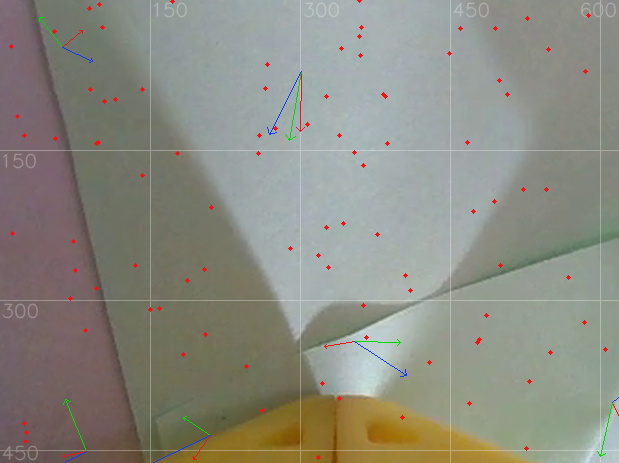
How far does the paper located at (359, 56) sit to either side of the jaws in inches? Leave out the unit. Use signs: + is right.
0.1
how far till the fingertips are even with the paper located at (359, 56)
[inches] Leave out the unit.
0.7
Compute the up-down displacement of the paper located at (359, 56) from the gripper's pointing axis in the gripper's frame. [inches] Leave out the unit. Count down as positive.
-1.8
